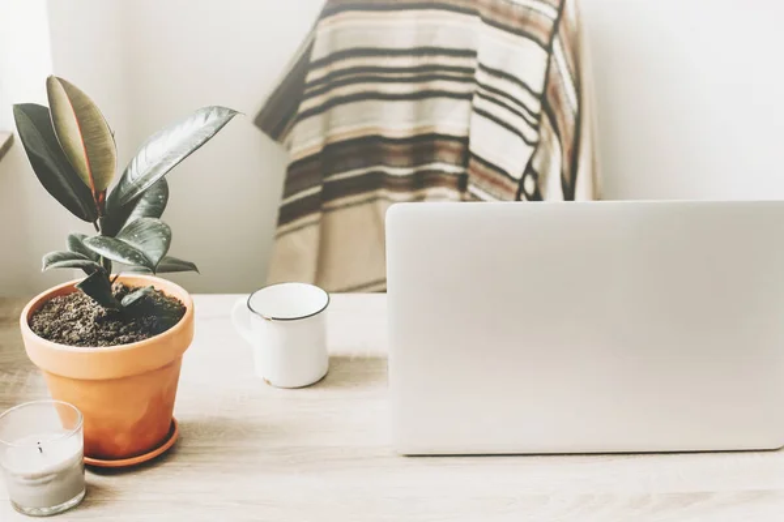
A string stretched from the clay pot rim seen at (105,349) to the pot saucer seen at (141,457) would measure 4.5 in.
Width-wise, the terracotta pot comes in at 6.4 in.
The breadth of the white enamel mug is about 3.0 in.
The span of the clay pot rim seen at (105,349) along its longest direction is 6.1 in.
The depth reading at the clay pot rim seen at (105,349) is 42.2 in.
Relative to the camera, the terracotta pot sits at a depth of 42.6 in.
